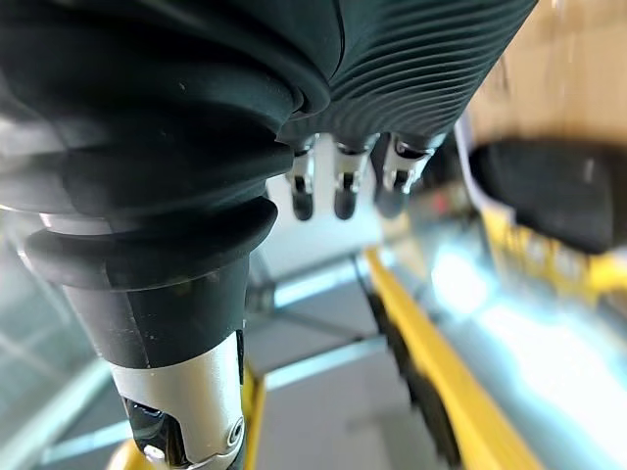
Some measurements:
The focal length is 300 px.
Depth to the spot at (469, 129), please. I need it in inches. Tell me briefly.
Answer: From where the picture was taken, the spot at (469, 129) is about 20.7 in away.
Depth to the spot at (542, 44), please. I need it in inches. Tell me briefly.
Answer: From where the picture was taken, the spot at (542, 44) is about 11.9 in away.
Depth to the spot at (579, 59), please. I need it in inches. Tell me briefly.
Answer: From where the picture was taken, the spot at (579, 59) is about 10.5 in away.
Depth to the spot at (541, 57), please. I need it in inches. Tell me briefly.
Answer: From where the picture was taken, the spot at (541, 57) is about 12.1 in away.
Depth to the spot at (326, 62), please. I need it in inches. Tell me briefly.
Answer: From where the picture was taken, the spot at (326, 62) is about 2.7 in away.
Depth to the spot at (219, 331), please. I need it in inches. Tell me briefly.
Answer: From where the picture was taken, the spot at (219, 331) is about 2.8 in away.
